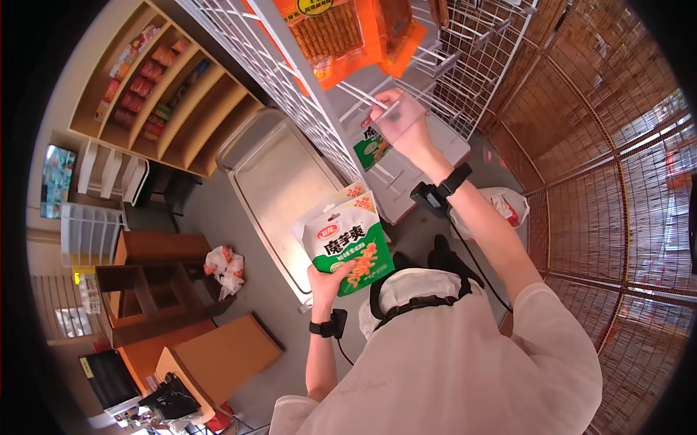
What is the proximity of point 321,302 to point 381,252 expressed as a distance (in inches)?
6.55

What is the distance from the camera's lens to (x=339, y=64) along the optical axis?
248 mm

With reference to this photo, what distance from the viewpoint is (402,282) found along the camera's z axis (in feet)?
1.66

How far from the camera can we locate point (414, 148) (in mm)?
331

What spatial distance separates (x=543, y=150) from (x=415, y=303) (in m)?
1.07

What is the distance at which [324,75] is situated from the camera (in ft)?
0.83

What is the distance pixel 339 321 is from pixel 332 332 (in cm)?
3.0

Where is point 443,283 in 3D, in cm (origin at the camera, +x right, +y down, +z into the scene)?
(17.3, 13.3, 46.5)

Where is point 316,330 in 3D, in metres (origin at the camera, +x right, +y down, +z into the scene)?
(-0.105, 0.225, 0.424)

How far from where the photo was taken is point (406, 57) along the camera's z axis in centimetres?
30.1

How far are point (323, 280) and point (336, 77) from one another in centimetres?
35.7

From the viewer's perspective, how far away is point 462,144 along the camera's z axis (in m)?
1.14

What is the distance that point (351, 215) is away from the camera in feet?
1.30

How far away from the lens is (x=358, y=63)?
263 mm

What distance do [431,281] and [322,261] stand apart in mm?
247

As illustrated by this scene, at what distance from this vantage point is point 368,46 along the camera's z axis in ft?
0.79

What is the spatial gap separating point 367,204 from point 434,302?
234mm

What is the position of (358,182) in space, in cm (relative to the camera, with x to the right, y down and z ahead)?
(-1.4, -7.6, 40.8)
